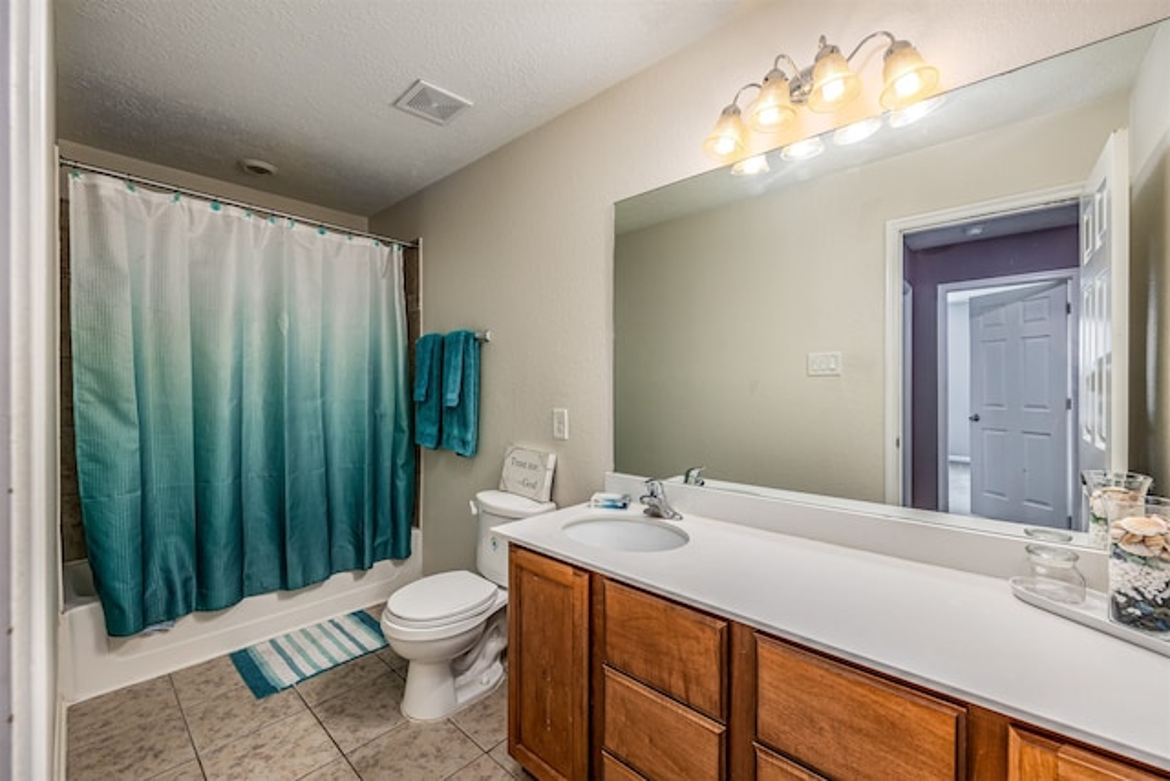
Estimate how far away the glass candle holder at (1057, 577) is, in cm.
100.1
